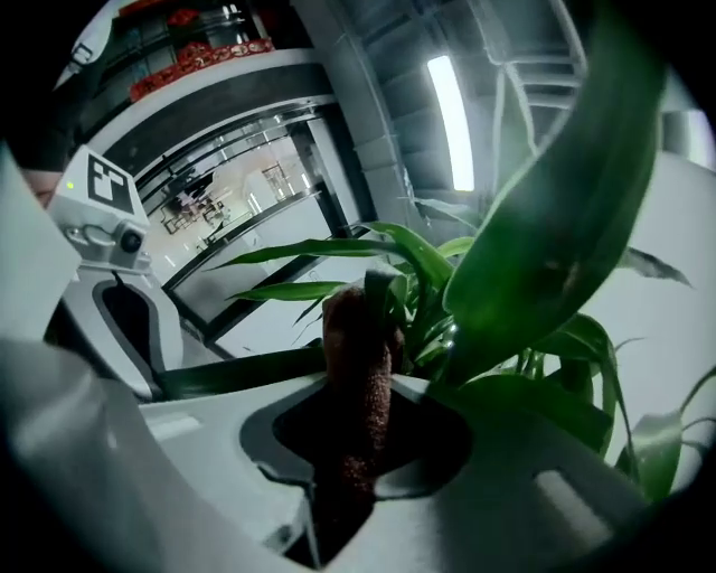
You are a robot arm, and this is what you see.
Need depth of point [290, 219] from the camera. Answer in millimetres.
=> 2215 mm
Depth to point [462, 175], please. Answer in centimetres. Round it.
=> 122 cm
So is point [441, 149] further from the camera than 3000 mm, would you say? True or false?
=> False
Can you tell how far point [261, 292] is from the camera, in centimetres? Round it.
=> 20 cm
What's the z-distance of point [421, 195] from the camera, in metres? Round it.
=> 1.97 m
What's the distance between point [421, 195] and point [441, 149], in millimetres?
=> 645 mm
